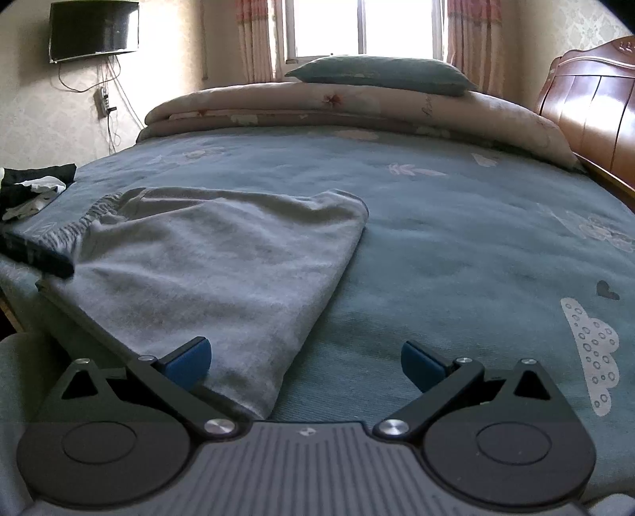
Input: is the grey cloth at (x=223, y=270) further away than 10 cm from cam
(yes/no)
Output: yes
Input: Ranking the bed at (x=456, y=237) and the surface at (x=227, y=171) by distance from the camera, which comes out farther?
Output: The surface at (x=227, y=171) sits farther back.
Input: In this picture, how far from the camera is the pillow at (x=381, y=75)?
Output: 84.6 cm or so.
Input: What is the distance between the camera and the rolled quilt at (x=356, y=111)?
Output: It's 88.3 cm away.
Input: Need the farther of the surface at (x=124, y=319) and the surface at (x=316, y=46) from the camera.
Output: The surface at (x=316, y=46) is the farther one.
